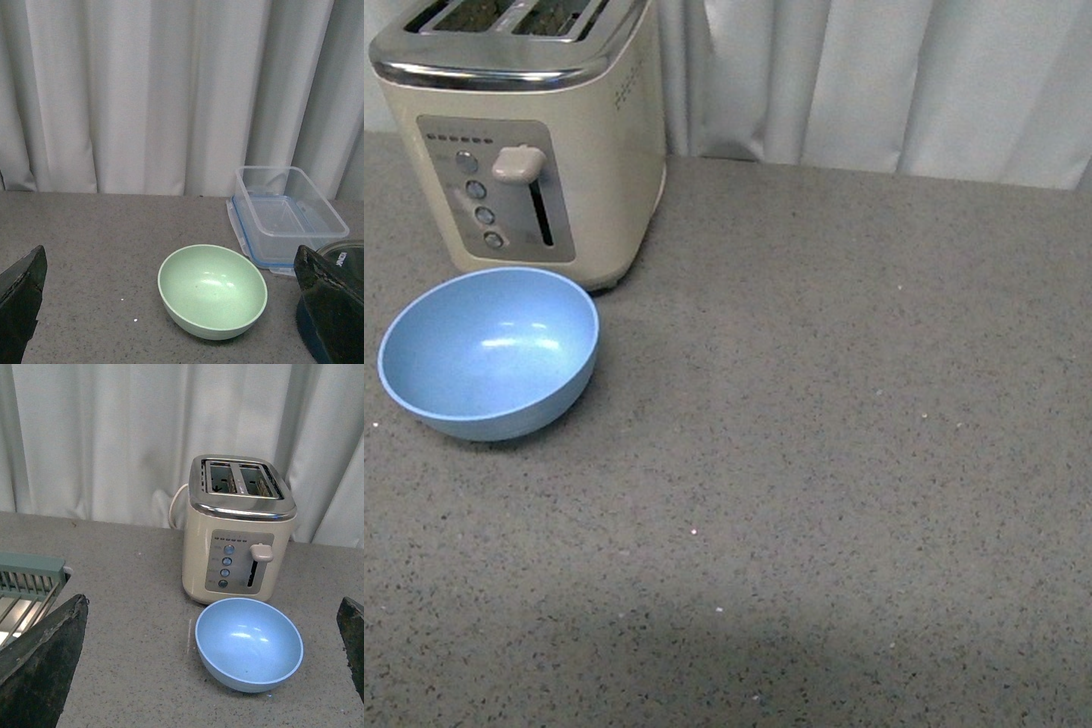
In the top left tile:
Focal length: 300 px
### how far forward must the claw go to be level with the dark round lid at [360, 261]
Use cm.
approx. 21.6 centimetres

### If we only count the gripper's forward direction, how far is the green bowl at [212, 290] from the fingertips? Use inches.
approx. 8.7 inches

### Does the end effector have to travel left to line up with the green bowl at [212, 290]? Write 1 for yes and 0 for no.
0

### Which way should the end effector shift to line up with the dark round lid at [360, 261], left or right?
right

